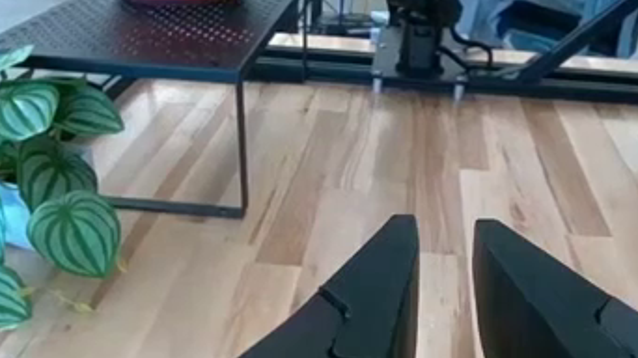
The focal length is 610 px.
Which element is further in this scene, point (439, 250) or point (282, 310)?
point (439, 250)

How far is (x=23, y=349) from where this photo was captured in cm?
42.2

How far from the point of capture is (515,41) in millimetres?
2195

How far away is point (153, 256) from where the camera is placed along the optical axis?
504 millimetres

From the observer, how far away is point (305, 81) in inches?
32.11

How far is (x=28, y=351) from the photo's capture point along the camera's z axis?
420 millimetres

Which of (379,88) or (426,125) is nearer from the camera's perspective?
(426,125)

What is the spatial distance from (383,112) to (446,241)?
0.856ft

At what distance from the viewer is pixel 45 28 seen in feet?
1.801

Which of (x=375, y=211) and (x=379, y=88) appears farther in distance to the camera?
(x=379, y=88)

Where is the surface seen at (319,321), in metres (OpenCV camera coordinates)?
(0.000, 0.016, 0.070)

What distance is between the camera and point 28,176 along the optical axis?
443 millimetres

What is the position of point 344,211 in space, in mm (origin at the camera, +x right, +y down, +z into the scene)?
(24, 29, 554)

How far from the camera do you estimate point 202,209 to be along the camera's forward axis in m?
0.554

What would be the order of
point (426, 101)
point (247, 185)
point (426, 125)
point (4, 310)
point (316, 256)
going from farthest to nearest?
point (426, 101) > point (426, 125) > point (247, 185) > point (316, 256) > point (4, 310)

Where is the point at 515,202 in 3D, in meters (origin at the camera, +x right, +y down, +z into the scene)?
(0.191, 0.023, 0.568)

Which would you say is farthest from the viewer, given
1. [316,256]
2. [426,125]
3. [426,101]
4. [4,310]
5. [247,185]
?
[426,101]

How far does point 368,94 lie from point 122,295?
1.401ft

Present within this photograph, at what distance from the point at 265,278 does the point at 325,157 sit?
19.6 cm

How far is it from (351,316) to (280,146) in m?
0.593

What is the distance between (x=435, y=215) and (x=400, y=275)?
0.480m

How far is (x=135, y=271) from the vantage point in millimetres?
489

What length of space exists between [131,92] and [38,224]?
0.399 meters
